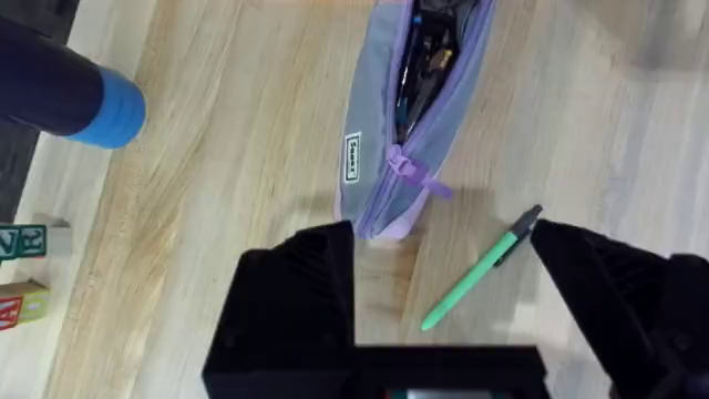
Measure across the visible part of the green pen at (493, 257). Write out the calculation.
Real span: about 14.6 cm
Edge pixels: (424, 329), (542, 208)
Apparent span = sqrt((542 - 424)^2 + (329 - 208)^2) = 169 px
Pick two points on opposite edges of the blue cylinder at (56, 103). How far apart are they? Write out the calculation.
Real span: about 6.9 cm
Edge pixels: (44, 131), (78, 55)
Apparent span = sqrt((78 - 44)^2 + (131 - 55)^2) = 83 px
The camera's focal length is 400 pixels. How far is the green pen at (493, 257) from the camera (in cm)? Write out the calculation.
Depth = focal length * real span / apparent span = 400 * 14.6 / 169 = 34.6 cm
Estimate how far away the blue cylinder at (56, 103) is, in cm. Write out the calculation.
Depth = focal length * real span / apparent span = 400 * 6.9 / 83 = 33.3 cm
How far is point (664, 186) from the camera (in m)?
0.340
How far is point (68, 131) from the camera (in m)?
0.347
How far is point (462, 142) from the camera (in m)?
0.364
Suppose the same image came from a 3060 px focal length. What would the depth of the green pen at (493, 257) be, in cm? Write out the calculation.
Depth = focal length * real span / apparent span = 3060 * 14.6 / 169 = 264.4 cm
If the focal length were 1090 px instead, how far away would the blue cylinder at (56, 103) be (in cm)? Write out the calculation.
Depth = focal length * real span / apparent span = 1090 * 6.9 / 83 = 90.6 cm
